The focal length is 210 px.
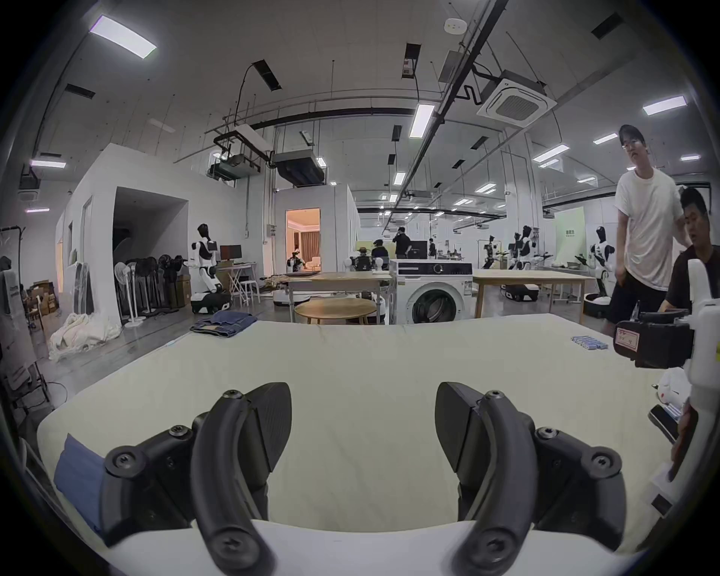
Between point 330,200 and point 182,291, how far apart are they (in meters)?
4.706

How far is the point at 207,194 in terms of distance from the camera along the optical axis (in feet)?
13.219

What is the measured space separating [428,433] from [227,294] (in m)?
3.821

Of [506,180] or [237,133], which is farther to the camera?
[506,180]

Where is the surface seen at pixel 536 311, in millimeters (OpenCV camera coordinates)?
(3169, 402, 2997)

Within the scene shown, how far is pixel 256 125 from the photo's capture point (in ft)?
10.297

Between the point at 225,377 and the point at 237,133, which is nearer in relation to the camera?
the point at 225,377

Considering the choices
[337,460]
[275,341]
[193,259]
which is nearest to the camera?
[337,460]

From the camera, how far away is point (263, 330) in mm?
885

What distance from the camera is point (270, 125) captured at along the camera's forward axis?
10.411 feet

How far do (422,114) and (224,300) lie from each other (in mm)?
4675

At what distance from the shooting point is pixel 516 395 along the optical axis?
383 mm

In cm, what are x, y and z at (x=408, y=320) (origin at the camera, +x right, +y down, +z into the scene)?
(34.8, 23.1, 152.0)

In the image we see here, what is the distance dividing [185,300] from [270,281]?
141.80 inches

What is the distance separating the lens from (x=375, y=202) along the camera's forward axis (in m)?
8.279

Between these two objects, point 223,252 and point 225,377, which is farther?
point 223,252

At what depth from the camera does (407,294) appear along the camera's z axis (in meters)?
1.484

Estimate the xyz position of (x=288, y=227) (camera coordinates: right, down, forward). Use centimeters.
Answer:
(-230.6, -197.3, 643.9)

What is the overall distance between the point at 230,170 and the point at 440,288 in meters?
5.871

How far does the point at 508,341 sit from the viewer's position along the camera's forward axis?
69.4cm

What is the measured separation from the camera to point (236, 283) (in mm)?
4135

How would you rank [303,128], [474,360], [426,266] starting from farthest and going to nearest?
1. [303,128]
2. [426,266]
3. [474,360]

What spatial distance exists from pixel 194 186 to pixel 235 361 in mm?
5200
